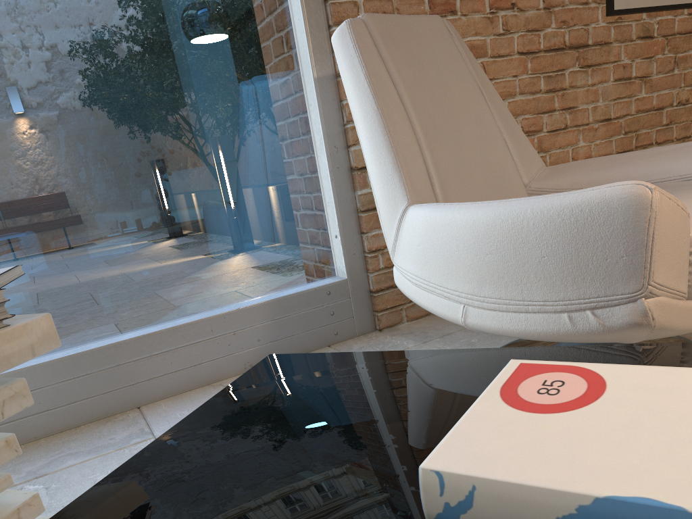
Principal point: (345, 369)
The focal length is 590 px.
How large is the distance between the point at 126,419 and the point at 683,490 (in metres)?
1.69

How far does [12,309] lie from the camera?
1.74 meters

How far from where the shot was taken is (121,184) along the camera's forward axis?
1793 millimetres

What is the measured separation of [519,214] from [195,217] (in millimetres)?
1178

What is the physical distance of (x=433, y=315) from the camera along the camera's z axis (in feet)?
7.64

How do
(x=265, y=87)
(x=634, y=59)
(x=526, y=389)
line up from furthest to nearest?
(x=634, y=59) > (x=265, y=87) > (x=526, y=389)

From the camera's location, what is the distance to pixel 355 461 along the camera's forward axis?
640 millimetres

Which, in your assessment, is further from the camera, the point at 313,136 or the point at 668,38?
the point at 668,38

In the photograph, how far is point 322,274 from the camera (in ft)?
7.13

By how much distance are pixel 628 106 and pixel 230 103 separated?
5.73 ft

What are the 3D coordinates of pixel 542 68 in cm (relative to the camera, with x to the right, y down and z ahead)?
(76, -117, 230)

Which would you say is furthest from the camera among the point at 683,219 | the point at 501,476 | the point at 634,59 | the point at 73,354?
the point at 634,59

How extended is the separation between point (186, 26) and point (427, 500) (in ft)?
5.89

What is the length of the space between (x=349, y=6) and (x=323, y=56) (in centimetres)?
17

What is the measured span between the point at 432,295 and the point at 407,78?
2.11 feet

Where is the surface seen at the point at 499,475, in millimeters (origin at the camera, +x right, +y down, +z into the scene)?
(121, 84, 466)

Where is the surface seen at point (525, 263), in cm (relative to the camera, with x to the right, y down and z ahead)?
(33, -20, 110)

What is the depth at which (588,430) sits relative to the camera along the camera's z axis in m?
0.51

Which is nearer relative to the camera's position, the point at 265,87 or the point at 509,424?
the point at 509,424

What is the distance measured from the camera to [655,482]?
0.42 metres

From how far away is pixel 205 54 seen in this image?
1817mm

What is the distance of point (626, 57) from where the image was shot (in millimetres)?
2482

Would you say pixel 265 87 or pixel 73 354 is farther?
pixel 265 87
